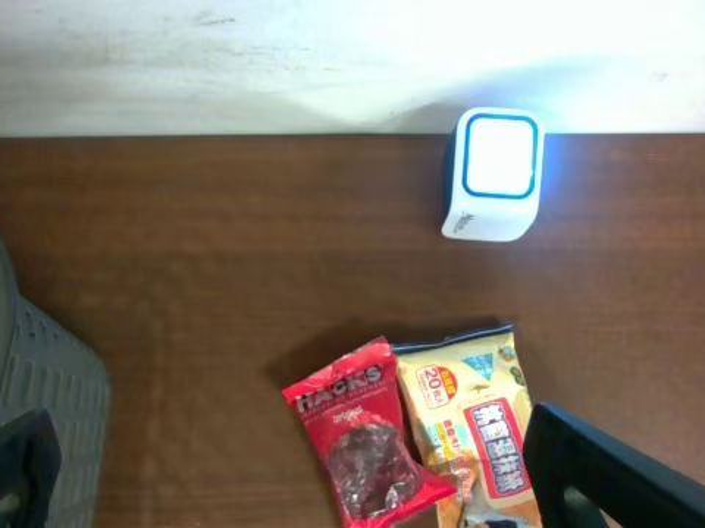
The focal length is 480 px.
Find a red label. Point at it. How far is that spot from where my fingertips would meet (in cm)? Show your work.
Where the fingertips would meet: pixel (290, 433), depth ≈ 9.5 cm
Red label: pixel (491, 418), depth ≈ 45.0 cm
Forward = object depth − fingertip depth = 45.0 − 9.5 = 35.5 cm
Right of the fingertips ≈ 18.7 cm
Down from the fingertips ≈ 11.2 cm
Distance = √(forward² + right² + down²) = √(35.5² + 18.7² + 11.2²) = 41.7 cm
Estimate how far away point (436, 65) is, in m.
0.485
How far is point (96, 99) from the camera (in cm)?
53.7
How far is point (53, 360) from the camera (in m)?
0.337
